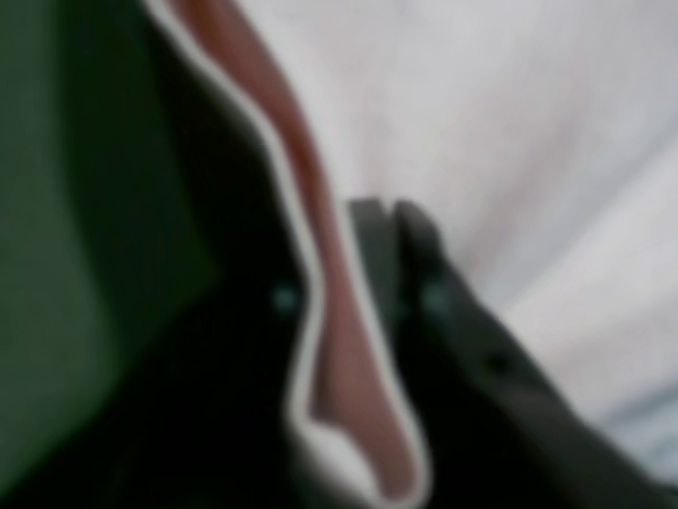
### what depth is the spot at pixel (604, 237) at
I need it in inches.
5.2 inches.

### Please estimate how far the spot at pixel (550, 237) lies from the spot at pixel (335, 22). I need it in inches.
2.0 inches.

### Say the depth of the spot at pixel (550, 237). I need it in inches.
5.1 inches.

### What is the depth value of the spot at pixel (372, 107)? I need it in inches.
4.7 inches.

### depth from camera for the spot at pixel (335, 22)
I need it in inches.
4.5 inches.

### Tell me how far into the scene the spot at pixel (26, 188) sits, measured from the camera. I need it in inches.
4.5 inches.

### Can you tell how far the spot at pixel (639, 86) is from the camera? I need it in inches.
5.0 inches.

